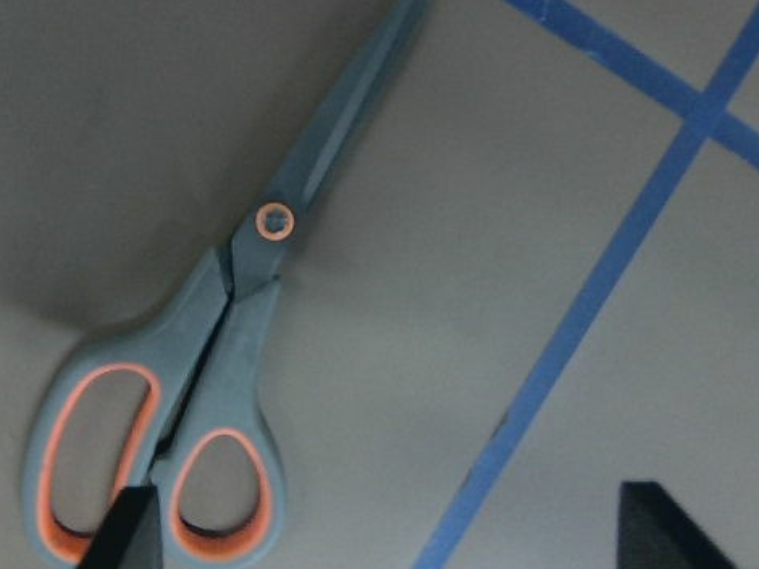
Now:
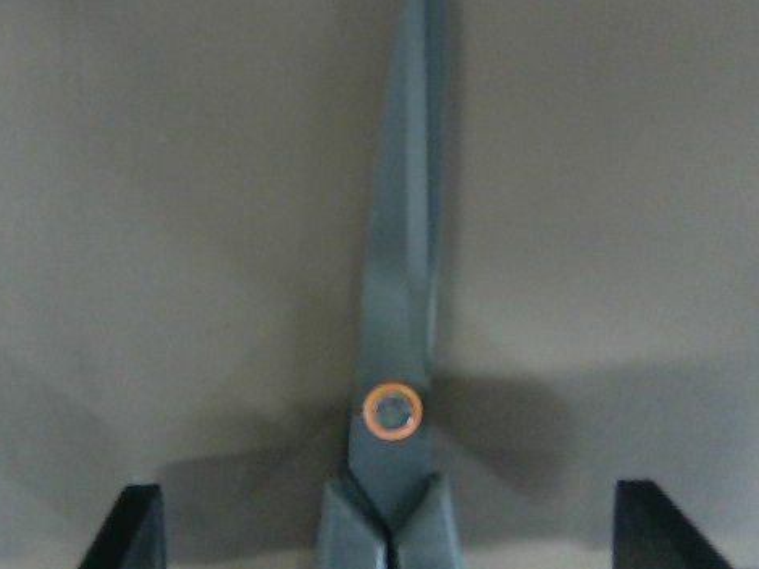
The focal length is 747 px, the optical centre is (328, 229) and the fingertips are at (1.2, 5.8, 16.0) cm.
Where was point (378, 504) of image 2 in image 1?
[237, 272]
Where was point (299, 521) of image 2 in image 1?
[184, 259]
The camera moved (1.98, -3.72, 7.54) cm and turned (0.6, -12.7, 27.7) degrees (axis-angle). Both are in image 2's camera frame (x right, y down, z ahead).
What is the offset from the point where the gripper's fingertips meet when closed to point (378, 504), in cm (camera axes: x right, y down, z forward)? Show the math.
Match in image 1: (237, 272)
Lens distortion: small
Corrected for the turn = (237, 272) rotated by (-0.6, 12.7, -27.7) degrees = (429, 278)
Parallax in y = 278 − 504 = -226 px
Pixels from centre = 278 − 229 = 49 px
Depth = (focal length × move down − pixels from centre × move ahead) / parallax = (747 × (-3.72) − 49 × 7.54) / (-226) = (-2778.84 − 369.46) / (-226) = -3148.3 / (-226) = 13.9 cm
Right of the camera = (x − centre x) × depth / focal length = (378 − 328) × 13.9 / 747 = 0.9 cm
Down from the camera = (y − centre y) × depth / focal length = (504 − 229) × 13.9 / 747 = 5.1 cm
Offset = (right, down, depth) − fingertips = (0.9, 5.1, 13.9) − (1.2, 5.8, 16.0) = (-0.3, -0.7, -2.1) cm
If I closed now, would that point be between the fingertips? yes
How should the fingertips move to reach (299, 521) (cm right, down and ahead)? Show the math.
Match in image 1: (184, 259)
Lens distortion: small
Corrected for the turn = (184, 259) rotated by (-0.6, 12.7, -27.7) degrees = (377, 290)
Parallax in y = 290 − 521 = -231 px
Pixels from centre = 290 − 229 = 61 px
Depth = (focal length × move down − pixels from centre × move ahead) / parallax = (747 × (-3.72) − 61 × 7.54) / (-231) = (-2778.84 − 459.94) / (-231) = -3238.78 / (-231) = 14.0 cm
Right of the camera = (x − centre x) × depth / focal length = (299 − 328) × 14.0 / 747 = -0.5 cm
Down from the camera = (y − centre y) × depth / focal length = (521 − 229) × 14.0 / 747 = 5.5 cm
Offset = (right, down, depth) − fingertips = (-0.5, 5.5, 14.0) − (1.2, 5.8, 16.0) = (-1.7, -0.3, -2.0) cm
If I closed now, would that point be between the fingertips? yes
